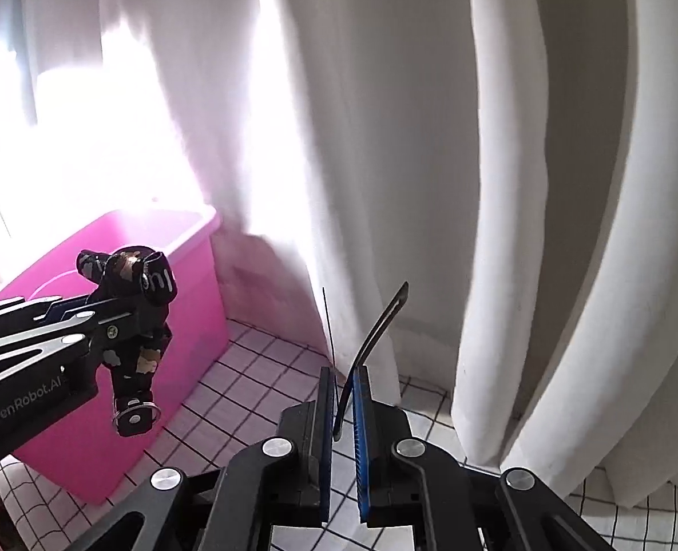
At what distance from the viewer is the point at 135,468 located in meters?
0.30

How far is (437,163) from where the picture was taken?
0.25 meters

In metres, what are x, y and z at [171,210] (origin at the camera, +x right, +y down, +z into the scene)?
(-0.212, -0.085, 0.405)

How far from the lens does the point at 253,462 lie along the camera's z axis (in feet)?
0.23

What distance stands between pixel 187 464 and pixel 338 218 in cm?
29.4

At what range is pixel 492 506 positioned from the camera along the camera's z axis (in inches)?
2.36

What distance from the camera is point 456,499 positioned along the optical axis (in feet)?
0.19

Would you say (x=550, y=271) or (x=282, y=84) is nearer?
(x=282, y=84)

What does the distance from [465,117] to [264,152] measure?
0.22 m

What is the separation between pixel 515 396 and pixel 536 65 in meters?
0.24

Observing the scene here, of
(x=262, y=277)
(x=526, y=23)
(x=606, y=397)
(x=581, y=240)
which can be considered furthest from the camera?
(x=262, y=277)

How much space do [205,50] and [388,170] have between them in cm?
24.1

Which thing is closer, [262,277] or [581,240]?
[581,240]

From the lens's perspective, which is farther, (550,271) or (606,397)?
(550,271)

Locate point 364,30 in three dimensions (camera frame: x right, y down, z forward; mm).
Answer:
(18, -176, 207)

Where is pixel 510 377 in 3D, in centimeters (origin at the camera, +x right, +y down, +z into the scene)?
(13.0, 7.6, 23.5)

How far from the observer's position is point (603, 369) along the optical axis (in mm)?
159

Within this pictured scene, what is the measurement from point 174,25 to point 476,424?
493 millimetres

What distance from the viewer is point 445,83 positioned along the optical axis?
20.7 cm

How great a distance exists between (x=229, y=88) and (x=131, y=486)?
0.44m

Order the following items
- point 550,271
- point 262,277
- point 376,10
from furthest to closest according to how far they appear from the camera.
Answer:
1. point 262,277
2. point 550,271
3. point 376,10

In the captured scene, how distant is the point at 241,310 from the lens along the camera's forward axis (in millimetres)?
490

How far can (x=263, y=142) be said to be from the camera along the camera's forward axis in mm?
347
